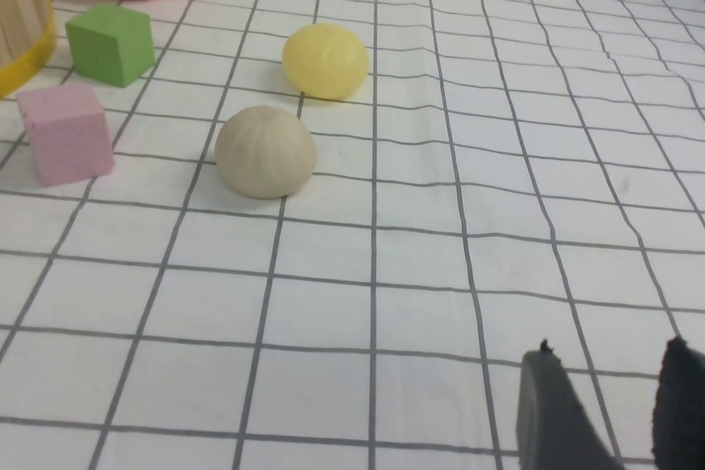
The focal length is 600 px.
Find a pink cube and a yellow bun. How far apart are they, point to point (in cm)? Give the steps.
Pink cube: pixel (68, 136), depth ~ 29.5 cm
Yellow bun: pixel (324, 61), depth ~ 37.4 cm
Difference across the image ~ 13.3 cm
Depth difference = 37.4 - 29.5 = 7.9 cm
Total distance = sqrt(difference across the image**2 + depth difference**2) = sqrt(13.3**2 + 7.9**2) = 15.5 cm
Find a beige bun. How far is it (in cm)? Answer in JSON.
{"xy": [266, 153], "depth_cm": 29.8}
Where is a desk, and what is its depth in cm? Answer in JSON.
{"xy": [308, 397], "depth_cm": 24.3}
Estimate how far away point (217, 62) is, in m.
0.417
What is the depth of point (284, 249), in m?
0.299
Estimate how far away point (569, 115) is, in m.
0.425
